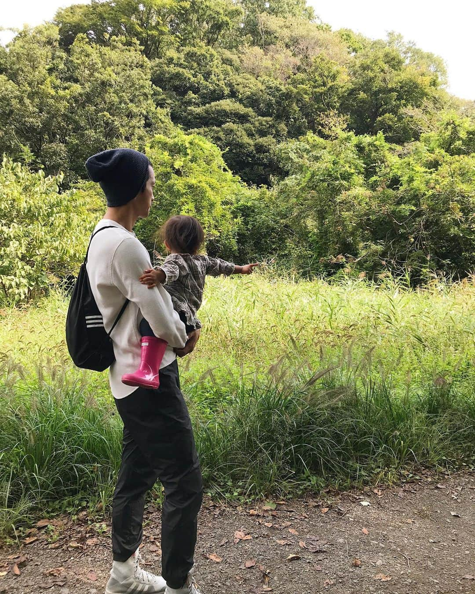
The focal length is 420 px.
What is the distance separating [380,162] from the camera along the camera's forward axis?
12297mm

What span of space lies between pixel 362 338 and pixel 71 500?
2.85 m

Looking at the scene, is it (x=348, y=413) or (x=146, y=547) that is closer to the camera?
(x=146, y=547)

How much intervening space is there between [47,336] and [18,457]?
10.1 feet

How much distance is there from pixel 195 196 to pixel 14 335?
9.54 meters

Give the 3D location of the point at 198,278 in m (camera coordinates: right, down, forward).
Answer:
(-0.20, -0.10, 2.17)

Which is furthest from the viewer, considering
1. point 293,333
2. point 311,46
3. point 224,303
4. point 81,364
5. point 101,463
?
point 311,46

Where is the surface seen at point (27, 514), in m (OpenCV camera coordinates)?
(-1.07, 1.11, 2.17)

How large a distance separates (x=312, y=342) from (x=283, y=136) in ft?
70.4

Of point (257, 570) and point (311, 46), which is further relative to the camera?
point (311, 46)

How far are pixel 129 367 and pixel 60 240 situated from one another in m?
7.27

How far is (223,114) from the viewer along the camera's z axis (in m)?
23.2

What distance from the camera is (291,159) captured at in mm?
16359

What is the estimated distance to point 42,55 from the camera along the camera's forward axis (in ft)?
59.4

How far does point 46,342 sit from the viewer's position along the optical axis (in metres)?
4.85

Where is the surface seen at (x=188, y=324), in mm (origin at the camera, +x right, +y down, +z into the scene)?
(-221, 123, 1924)

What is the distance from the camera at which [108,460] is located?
242 cm

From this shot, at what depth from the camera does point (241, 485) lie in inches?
98.0

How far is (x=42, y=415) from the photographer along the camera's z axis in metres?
2.52

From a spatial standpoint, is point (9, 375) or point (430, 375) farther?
point (430, 375)

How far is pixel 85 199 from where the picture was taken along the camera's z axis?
1168 cm

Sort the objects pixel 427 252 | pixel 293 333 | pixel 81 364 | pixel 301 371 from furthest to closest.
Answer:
1. pixel 427 252
2. pixel 293 333
3. pixel 301 371
4. pixel 81 364

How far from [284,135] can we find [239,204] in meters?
8.83
